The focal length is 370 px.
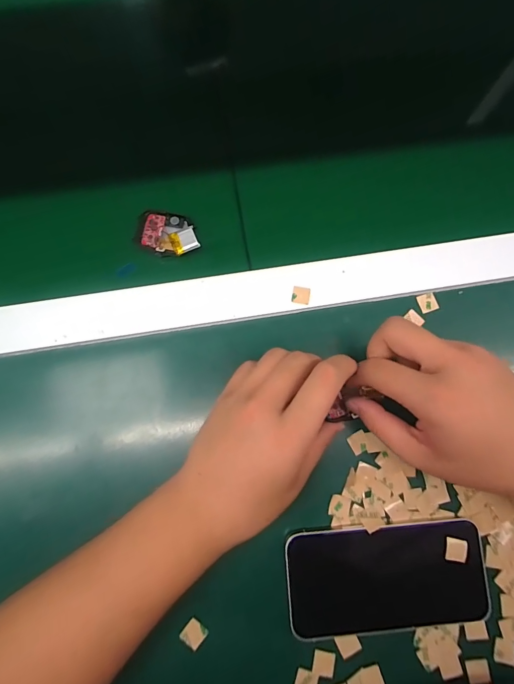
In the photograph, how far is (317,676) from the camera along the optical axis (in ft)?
0.87

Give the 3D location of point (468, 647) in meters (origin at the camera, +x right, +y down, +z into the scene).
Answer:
(0.155, 0.224, 0.270)

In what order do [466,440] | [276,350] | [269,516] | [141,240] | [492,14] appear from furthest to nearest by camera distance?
1. [492,14]
2. [141,240]
3. [276,350]
4. [269,516]
5. [466,440]

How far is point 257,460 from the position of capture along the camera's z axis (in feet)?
0.70

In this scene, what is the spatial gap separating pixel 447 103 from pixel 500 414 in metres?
0.89

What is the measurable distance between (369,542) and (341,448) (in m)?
0.31

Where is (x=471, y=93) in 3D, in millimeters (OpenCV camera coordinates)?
(461, -535, 791)

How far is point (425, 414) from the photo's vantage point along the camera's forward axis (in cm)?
21.7

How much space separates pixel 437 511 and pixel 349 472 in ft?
0.24

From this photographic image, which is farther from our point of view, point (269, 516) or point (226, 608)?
point (226, 608)

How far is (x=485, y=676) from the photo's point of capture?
0.27m

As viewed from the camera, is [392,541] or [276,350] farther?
[392,541]

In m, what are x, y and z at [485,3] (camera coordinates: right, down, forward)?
(0.415, -0.616, 0.668)

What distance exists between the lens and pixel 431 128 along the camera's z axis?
0.87 meters

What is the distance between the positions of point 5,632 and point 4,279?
644mm

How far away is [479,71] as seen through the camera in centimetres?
75.6

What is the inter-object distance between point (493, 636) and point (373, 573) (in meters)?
0.25

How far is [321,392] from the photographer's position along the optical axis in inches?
8.57

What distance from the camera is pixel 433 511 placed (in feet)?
0.93

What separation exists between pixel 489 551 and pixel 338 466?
130 millimetres

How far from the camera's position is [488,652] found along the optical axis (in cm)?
27.1

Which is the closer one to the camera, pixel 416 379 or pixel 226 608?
pixel 416 379

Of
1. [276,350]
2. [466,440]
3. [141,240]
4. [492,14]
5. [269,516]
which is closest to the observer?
[466,440]
